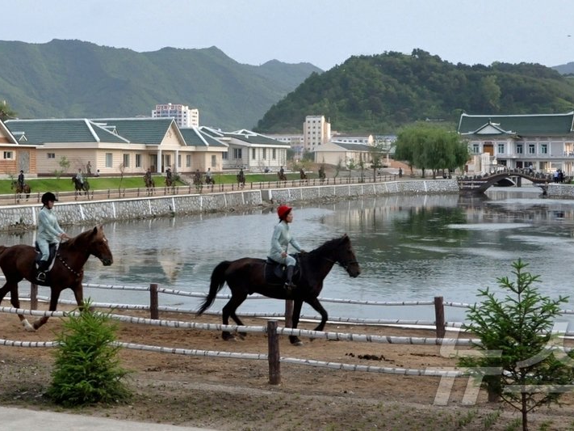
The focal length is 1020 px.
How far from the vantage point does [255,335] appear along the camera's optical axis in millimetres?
16473

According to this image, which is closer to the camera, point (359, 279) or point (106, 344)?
point (106, 344)

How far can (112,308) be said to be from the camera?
1710cm

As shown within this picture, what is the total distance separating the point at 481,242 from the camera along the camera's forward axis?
150 feet

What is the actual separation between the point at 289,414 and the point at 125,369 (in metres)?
3.20

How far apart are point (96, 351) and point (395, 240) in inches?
1418

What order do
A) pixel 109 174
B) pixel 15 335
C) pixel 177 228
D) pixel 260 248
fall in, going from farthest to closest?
pixel 109 174 > pixel 177 228 > pixel 260 248 > pixel 15 335

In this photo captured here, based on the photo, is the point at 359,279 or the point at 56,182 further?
the point at 56,182

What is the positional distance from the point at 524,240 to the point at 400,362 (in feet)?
110

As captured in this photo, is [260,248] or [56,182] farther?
[56,182]

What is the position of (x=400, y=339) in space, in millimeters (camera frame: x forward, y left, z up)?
(11455, -1236, -1361)

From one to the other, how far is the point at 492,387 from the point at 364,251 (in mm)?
29935

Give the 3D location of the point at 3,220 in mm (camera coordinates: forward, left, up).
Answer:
(46941, 13265, -228)

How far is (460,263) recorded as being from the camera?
1431 inches

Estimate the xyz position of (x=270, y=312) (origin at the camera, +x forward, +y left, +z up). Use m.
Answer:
(21.74, 0.35, -2.05)

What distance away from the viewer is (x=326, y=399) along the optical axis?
1097 centimetres

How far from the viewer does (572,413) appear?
10.6 meters

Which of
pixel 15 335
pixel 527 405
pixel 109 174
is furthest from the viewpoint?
pixel 109 174

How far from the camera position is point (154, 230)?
164ft

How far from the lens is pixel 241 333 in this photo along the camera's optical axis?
53.2 feet

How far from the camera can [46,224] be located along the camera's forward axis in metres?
15.6

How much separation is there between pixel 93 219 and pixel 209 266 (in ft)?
69.0

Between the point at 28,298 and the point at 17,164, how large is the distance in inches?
1972
